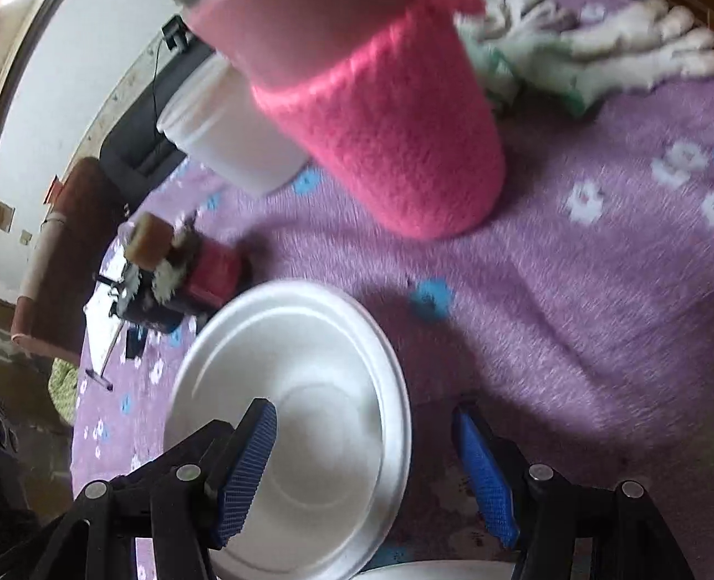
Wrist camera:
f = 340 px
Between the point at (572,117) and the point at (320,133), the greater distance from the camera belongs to the point at (572,117).
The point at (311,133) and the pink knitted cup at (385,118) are 2.4 cm apart.
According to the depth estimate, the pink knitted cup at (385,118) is 9.5 cm from the camera.
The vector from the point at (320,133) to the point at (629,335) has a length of 13.4 cm.
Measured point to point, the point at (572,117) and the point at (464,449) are 17.1 cm apart.
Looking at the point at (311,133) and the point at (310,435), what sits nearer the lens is the point at (311,133).
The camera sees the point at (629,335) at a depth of 9.9 cm.
